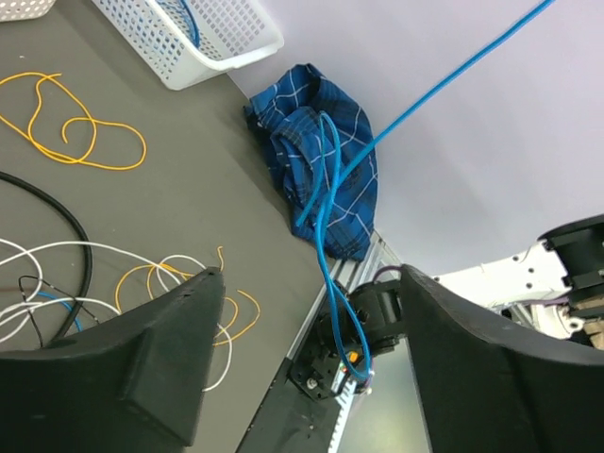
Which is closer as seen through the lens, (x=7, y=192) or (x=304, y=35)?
(x=7, y=192)

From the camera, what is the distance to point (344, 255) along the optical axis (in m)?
0.650

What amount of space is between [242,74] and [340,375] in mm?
552

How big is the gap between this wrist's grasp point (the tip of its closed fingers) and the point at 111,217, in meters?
0.337

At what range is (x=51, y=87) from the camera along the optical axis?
42.1 cm

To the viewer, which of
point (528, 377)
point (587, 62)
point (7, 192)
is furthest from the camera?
point (587, 62)

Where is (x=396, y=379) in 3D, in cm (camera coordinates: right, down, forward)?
(15.5, 26.4, 63.4)

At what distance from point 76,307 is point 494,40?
2.107 feet

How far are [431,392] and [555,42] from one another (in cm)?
60.6

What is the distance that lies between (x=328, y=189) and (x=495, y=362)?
58.0cm

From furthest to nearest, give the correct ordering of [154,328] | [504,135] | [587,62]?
[504,135] → [587,62] → [154,328]

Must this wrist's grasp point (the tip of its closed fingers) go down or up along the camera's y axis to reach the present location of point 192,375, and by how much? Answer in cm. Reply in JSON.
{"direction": "down", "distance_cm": 2.6}

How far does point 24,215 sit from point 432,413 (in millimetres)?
393

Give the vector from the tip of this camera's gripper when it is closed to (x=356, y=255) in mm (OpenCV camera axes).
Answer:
(90, 32, 528)

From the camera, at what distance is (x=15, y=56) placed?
0.408 metres

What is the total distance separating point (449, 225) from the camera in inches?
28.83

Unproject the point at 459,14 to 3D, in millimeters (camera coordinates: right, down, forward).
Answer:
(229, -319, 548)

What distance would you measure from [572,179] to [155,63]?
0.682m

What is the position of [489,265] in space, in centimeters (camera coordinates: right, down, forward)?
(22.7, 4.8, 45.6)

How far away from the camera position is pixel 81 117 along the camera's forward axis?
43.2 centimetres

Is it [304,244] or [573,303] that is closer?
[573,303]

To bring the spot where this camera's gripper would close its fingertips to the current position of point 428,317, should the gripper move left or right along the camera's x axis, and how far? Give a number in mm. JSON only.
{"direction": "right", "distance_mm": 35}

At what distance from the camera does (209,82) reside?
631 mm

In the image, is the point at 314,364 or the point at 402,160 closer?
the point at 314,364

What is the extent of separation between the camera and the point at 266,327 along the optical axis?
0.490 m

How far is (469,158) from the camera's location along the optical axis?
0.650 m

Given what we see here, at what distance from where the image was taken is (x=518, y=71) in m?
0.554
